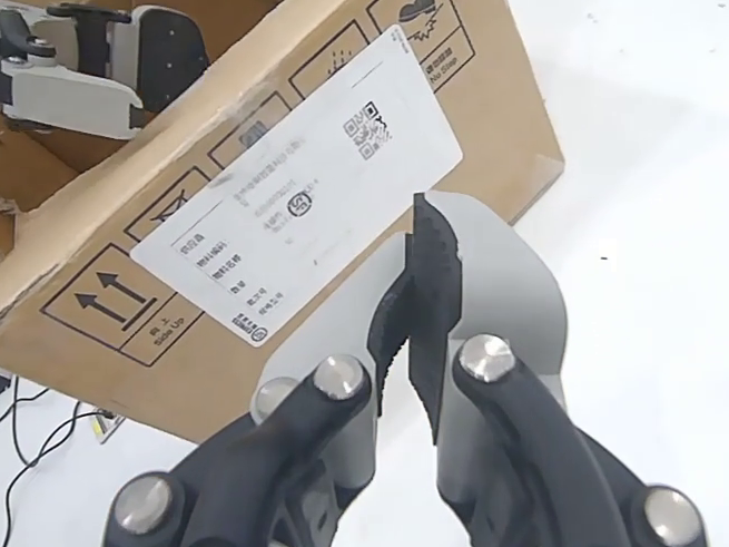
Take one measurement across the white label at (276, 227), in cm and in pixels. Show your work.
Real size ≈ 12.4 cm
Endpoints: (192, 301), (431, 91)
Apparent size = √((431 − 192)² + (301 − 91)²) = 318 px
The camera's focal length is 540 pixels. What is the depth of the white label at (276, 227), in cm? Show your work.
Distance = focal length × real size ÷ apparent size = 540 × 12.4 ÷ 318 = 21.1 cm
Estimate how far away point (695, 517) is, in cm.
6.6
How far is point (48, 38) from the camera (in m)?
0.251
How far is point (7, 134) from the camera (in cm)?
32.8
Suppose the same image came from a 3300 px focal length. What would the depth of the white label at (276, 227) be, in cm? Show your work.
Distance = focal length × real size ÷ apparent size = 3300 × 12.4 ÷ 318 = 128.7 cm
